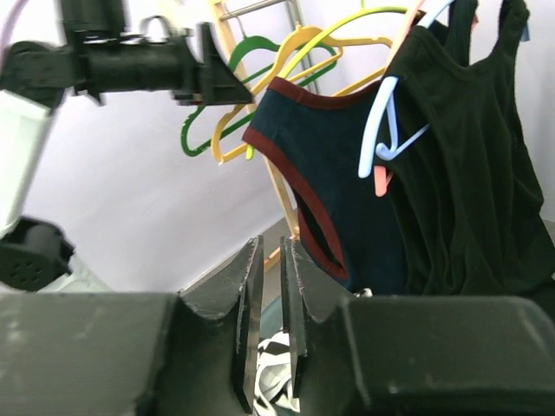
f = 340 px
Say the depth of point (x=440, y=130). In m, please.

0.334 m

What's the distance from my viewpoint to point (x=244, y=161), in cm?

99.3 cm

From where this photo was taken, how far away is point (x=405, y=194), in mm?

369 mm

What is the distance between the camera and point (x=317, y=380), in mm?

55 mm

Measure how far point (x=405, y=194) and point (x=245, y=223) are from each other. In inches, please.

28.8 in

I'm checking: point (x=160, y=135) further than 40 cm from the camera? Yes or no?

yes

